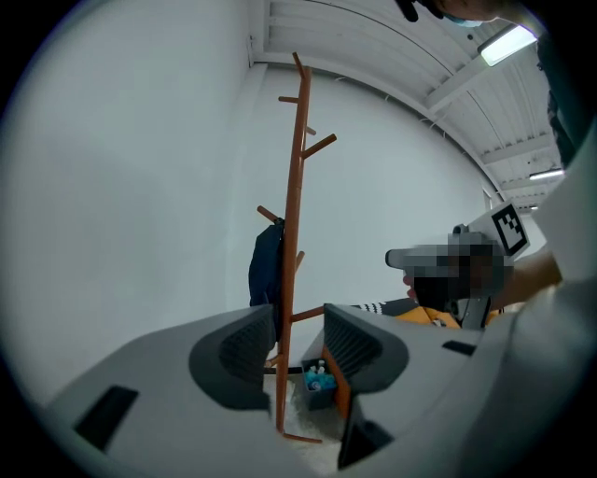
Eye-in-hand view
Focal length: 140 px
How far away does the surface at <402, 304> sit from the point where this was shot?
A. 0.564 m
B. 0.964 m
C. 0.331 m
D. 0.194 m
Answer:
B.
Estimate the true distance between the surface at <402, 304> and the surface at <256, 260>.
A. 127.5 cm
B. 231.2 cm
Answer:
A.
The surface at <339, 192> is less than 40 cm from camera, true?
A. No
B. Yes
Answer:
A.
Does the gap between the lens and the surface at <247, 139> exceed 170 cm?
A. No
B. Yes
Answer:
A.
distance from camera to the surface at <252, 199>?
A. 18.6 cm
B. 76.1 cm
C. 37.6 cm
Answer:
B.
